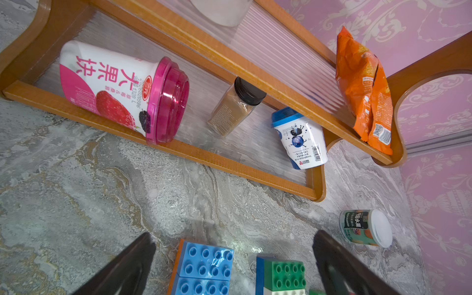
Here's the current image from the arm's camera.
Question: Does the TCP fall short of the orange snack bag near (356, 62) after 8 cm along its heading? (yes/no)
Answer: yes

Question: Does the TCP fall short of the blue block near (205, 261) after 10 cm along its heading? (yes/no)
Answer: no

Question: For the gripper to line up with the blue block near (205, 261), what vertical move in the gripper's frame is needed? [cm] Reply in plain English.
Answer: Nudge it 11.6 cm down.

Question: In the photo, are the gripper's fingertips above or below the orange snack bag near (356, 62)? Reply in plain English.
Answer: In the photo, the gripper's fingertips are below the orange snack bag near (356, 62).

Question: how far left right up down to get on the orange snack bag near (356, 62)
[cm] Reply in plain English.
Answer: Roughly 16.1 cm right and 8.1 cm up.

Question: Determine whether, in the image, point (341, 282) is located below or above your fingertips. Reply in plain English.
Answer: Point (341, 282) appears below the fingertips in the image.

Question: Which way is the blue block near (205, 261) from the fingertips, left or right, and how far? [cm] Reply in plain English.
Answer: 3.4 cm left to line up with the blue block near (205, 261).

